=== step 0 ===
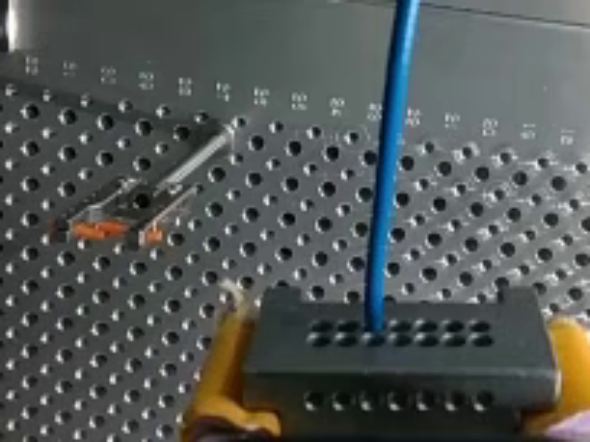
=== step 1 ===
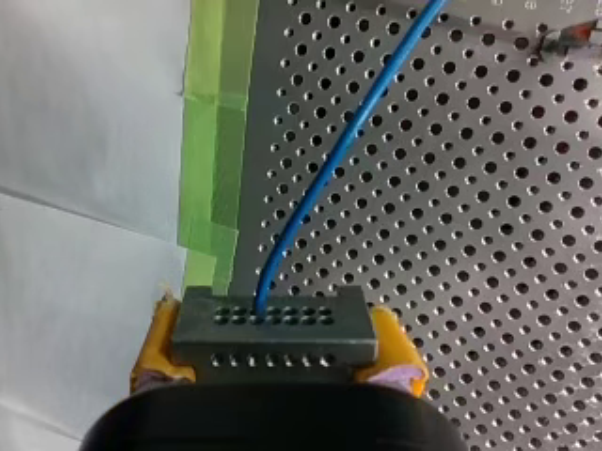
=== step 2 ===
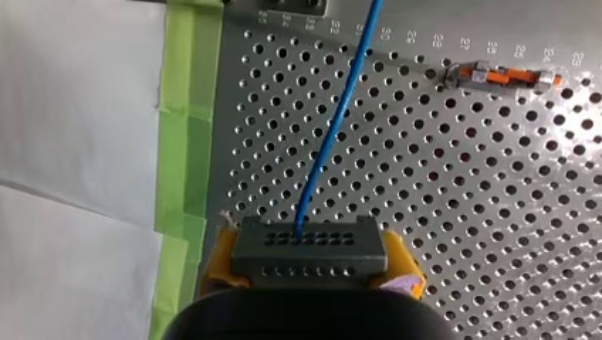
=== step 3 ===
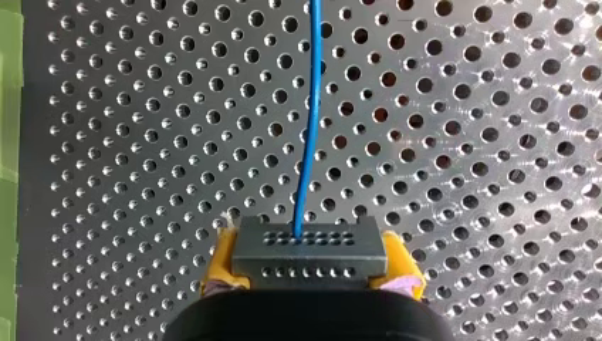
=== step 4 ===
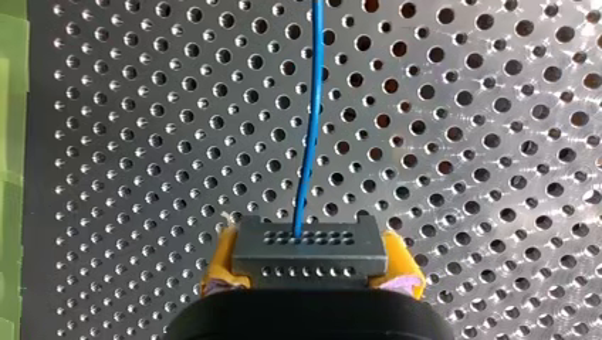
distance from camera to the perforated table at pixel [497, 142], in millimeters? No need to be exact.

approximately 239mm

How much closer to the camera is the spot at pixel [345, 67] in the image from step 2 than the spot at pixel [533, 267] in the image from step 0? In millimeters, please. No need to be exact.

114mm

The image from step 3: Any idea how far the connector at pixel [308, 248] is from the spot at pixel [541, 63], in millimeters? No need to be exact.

approximately 182mm

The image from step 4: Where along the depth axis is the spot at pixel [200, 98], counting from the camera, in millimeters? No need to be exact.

approximately 266mm

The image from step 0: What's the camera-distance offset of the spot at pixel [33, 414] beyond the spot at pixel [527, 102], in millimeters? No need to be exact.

approximately 106mm

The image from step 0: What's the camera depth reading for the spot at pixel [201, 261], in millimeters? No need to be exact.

approximately 488mm

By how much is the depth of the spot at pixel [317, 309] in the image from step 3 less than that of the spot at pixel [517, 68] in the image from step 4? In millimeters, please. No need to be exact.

149mm

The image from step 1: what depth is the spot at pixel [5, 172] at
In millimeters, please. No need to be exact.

approximately 491mm

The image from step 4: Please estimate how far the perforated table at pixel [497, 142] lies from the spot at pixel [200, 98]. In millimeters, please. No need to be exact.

approximately 177mm

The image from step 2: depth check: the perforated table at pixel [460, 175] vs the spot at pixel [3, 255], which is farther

the spot at pixel [3, 255]

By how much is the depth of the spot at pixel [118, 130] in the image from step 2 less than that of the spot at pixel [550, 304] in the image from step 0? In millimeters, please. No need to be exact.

69mm

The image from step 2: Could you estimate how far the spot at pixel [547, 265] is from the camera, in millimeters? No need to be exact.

approximately 351mm

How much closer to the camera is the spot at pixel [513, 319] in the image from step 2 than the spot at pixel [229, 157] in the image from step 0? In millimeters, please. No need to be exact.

100mm

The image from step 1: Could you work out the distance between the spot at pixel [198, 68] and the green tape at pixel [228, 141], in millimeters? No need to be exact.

approximately 57mm

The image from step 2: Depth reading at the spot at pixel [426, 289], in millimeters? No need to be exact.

approximately 374mm

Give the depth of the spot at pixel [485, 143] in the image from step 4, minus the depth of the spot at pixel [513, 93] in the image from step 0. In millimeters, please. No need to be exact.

-190mm

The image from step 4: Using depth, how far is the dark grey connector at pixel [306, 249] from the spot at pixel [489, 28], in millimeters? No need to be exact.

approximately 176mm

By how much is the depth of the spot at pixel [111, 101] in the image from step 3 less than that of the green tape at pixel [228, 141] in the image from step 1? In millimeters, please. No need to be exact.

154mm

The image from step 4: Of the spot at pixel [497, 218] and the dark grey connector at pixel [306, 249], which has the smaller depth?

the dark grey connector at pixel [306, 249]

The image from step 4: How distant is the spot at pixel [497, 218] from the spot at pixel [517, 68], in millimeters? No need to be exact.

approximately 85mm

